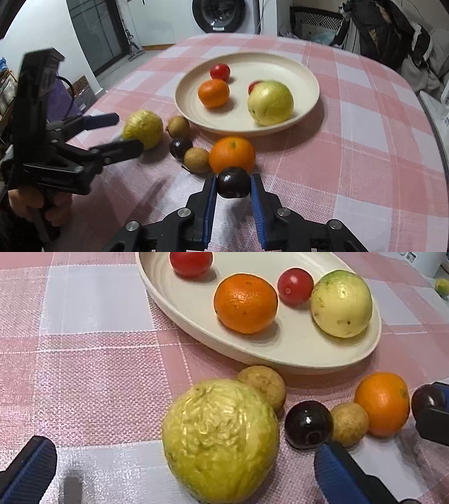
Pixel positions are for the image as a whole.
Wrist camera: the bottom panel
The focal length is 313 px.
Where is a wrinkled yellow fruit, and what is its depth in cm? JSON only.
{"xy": [220, 440], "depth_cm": 10.2}
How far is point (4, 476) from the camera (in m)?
0.079
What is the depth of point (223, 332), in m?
0.197
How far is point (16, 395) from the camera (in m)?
0.143
